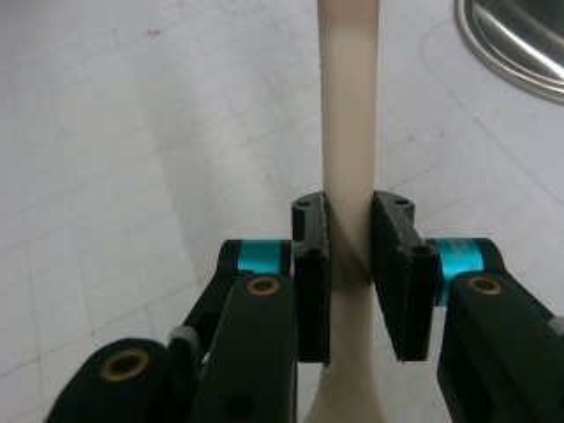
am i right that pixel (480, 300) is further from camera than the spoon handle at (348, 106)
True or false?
False
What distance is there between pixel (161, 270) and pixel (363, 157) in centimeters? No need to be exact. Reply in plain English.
Around 12 centimeters, point to point.
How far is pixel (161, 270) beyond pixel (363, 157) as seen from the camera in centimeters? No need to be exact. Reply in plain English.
Pixel (161, 270) is farther by 9 centimeters.
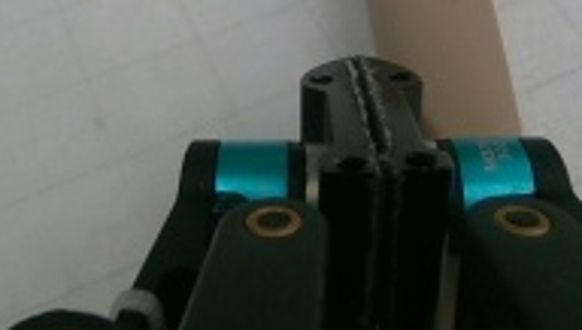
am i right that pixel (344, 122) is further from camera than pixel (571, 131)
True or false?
False
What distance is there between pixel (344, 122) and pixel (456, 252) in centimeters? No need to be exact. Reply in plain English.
Around 2 centimeters, point to point.
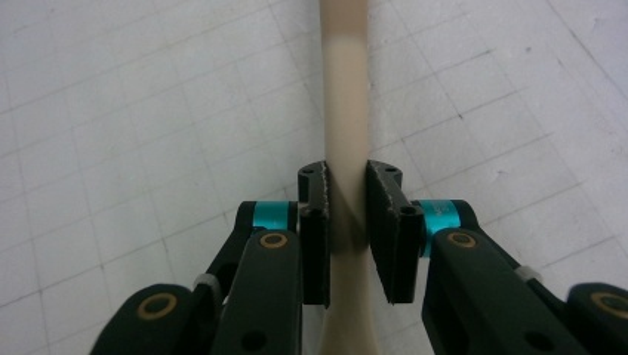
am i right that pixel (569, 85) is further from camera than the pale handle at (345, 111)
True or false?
True
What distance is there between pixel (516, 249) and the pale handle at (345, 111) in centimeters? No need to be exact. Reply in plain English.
Around 7 centimeters, point to point.
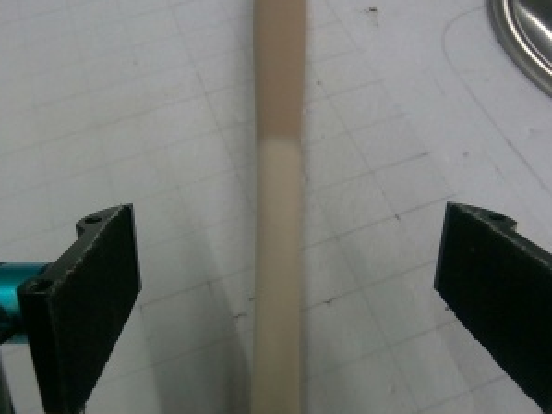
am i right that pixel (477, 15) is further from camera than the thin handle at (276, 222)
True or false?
True
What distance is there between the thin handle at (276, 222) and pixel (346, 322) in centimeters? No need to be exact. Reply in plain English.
Around 4 centimeters, point to point.
